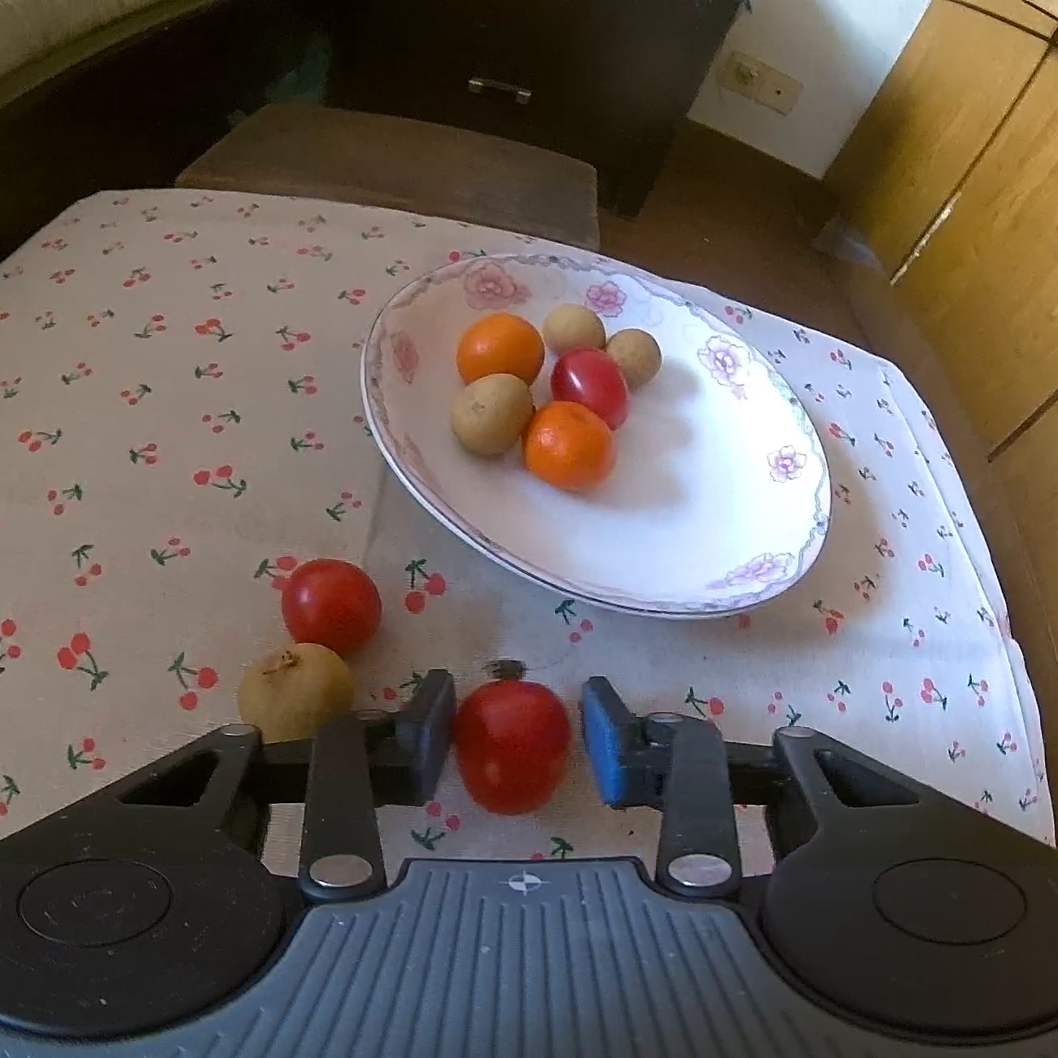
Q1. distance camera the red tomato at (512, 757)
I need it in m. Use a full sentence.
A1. Along the camera's viewing axis, the red tomato at (512, 757) is 0.135 m out.

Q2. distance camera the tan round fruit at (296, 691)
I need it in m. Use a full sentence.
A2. Along the camera's viewing axis, the tan round fruit at (296, 691) is 0.136 m out.

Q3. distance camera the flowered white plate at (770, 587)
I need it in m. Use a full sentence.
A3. Along the camera's viewing axis, the flowered white plate at (770, 587) is 0.184 m out.

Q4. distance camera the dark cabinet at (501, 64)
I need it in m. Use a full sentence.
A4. Along the camera's viewing axis, the dark cabinet at (501, 64) is 0.667 m out.

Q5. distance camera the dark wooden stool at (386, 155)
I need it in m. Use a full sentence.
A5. Along the camera's viewing axis, the dark wooden stool at (386, 155) is 0.342 m out.

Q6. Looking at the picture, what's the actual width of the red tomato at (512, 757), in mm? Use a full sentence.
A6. The width across the red tomato at (512, 757) works out to 31 mm.

